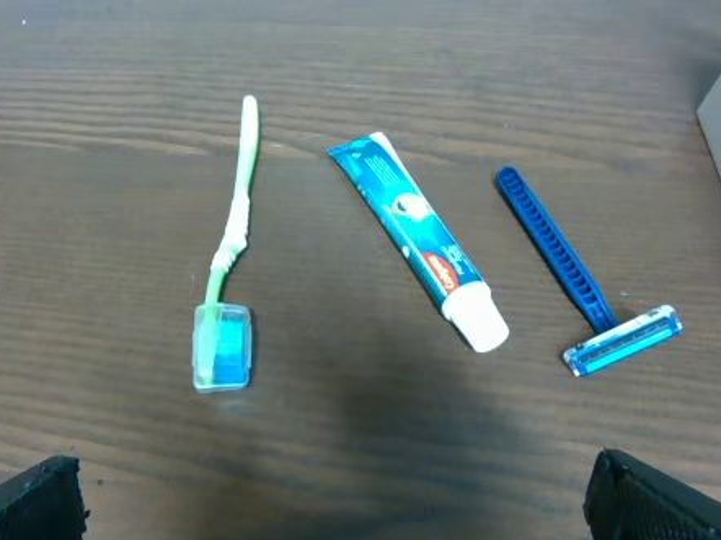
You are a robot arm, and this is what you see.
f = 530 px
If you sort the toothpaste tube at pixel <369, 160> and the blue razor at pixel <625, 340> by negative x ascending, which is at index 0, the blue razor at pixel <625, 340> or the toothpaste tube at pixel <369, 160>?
the blue razor
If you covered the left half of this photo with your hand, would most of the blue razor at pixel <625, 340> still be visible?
yes
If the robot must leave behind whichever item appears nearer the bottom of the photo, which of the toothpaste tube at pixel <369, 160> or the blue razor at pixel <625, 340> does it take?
the toothpaste tube
